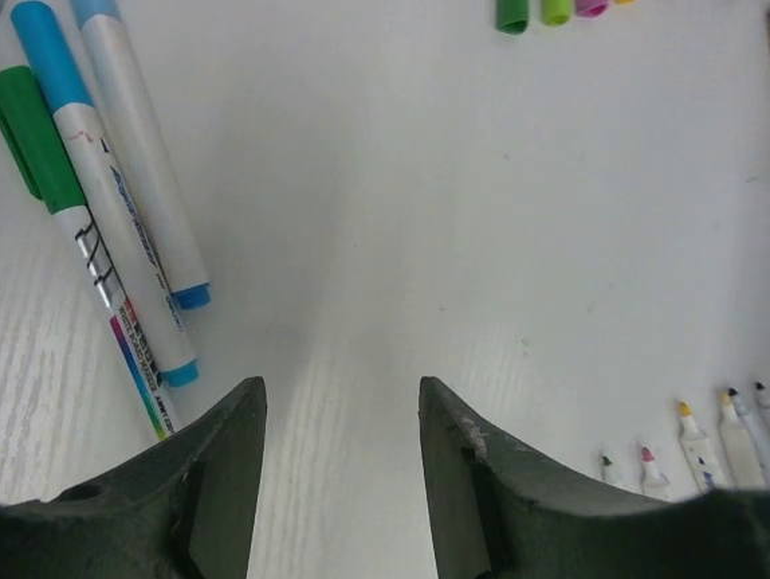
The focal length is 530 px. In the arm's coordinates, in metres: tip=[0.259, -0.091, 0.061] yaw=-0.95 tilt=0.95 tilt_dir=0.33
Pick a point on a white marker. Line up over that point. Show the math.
White marker: at (128, 106)
Going straight down, the gripper lands at: (292, 375)
Offset right in the picture ≈ -0.057 m
Offset up in the picture ≈ 0.087 m
Picture right, in the arm's axes = (cos(yaw), sin(yaw)) = (cos(-0.95), sin(-0.95)) = (0.582, -0.813)
Picture up, in the arm's axes = (-sin(yaw), cos(yaw)) = (0.813, 0.582)
Move = offset right × picture right + offset up × picture up = -0.057 × (0.582, -0.813) + 0.087 × (0.813, 0.582) = (0.038, 0.097) m
Goal = tip + move = (0.259, -0.091) + (0.038, 0.097) = (0.297, 0.006) m
Distance to move = √(0.038² + 0.097²) = 0.104 m
Lined up before the move (within 0.02 m)? 0.104 ≥ 0.02, so no
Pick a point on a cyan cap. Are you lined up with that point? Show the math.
Cyan cap: at (47, 50)
Going straight down, the gripper lands at: (292, 375)
Offset right in the picture ≈ -0.079 m
Offset up in the picture ≈ 0.099 m
Picture right, in the arm's axes = (cos(yaw), sin(yaw)) = (cos(-0.95), sin(-0.95)) = (0.582, -0.813)
Picture up, in the arm's axes = (-sin(yaw), cos(yaw)) = (0.813, 0.582)
Move = offset right × picture right + offset up × picture up = -0.079 × (0.582, -0.813) + 0.099 × (0.813, 0.582) = (0.035, 0.122) m
Goal = tip + move = (0.259, -0.091) + (0.035, 0.122) = (0.294, 0.031) m
Distance to move = √(0.035² + 0.122²) = 0.127 m
Lined up (within 0.02 m)? 0.127 ≥ 0.02, so no
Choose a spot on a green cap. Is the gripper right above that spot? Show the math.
Green cap: at (16, 104)
Going straight down, the gripper lands at: (292, 375)
Offset right in the picture ≈ -0.087 m
Offset up in the picture ≈ 0.082 m
Picture right, in the arm's axes = (cos(yaw), sin(yaw)) = (cos(-0.95), sin(-0.95)) = (0.582, -0.813)
Picture up, in the arm's axes = (-sin(yaw), cos(yaw)) = (0.813, 0.582)
Move = offset right × picture right + offset up × picture up = -0.087 × (0.582, -0.813) + 0.082 × (0.813, 0.582) = (0.016, 0.118) m
Goal = tip + move = (0.259, -0.091) + (0.016, 0.118) = (0.275, 0.027) m
Distance to move = √(0.016² + 0.118²) = 0.119 m
Lined up (within 0.02 m)? 0.119 ≥ 0.02, so no
